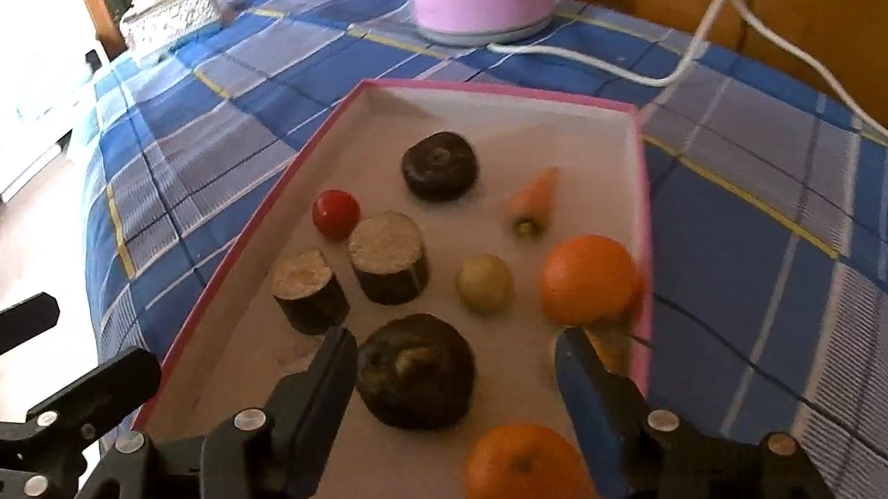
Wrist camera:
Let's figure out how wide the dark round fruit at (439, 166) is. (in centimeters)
Just about 4.0 centimeters.
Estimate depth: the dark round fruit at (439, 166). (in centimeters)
It's 22.5 centimeters away.
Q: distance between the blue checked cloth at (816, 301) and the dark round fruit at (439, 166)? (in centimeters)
approx 22.7 centimeters
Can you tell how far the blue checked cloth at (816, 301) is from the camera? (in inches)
Estimated at 6.8 inches.
